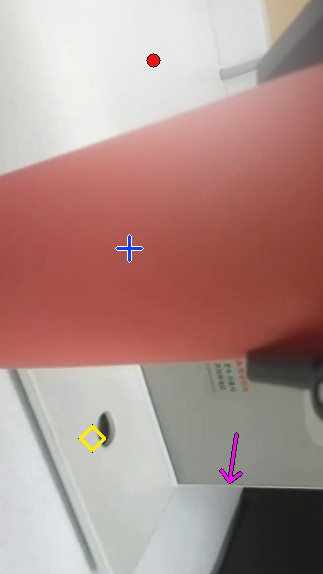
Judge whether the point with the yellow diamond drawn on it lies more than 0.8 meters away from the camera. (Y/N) N
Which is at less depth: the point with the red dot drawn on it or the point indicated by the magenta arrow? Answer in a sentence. When the point with the red dot drawn on it and the point indicated by the magenta arrow are compared by distance to the camera, the closer is the point indicated by the magenta arrow.
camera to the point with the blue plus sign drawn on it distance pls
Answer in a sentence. From the lens, the point with the blue plus sign drawn on it is about 0.16 meters away.
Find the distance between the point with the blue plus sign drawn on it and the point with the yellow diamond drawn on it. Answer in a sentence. The vector from the point with the blue plus sign drawn on it to the point with the yellow diamond drawn on it has a length of 0.23 meters.
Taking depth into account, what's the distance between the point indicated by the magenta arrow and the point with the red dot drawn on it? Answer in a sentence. The point with the red dot drawn on it lies at a distance from the point indicated by the magenta arrow of about 0.33 meters.
